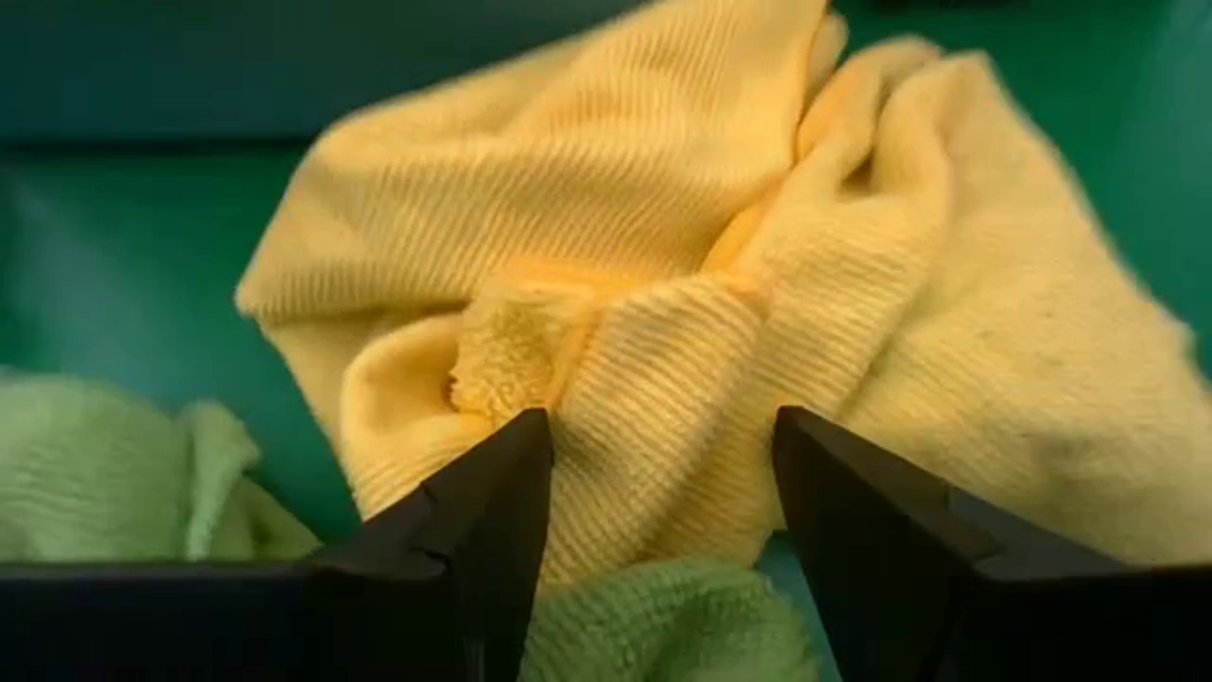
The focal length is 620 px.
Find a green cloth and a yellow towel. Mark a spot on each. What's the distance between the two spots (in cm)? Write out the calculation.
Green cloth: pixel (127, 489), depth ≈ 9.5 cm
Yellow towel: pixel (671, 230), depth ≈ 11.8 cm
Gap across the image ≈ 9.8 cm
Depth gap = 11.8 - 9.5 = 2.3 cm
Distance = √(gap across the image² + depth gap²) = √(9.8² + 2.3²) = 10.1 cm
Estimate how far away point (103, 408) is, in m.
0.100
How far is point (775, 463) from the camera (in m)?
0.109
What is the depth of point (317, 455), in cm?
15.3
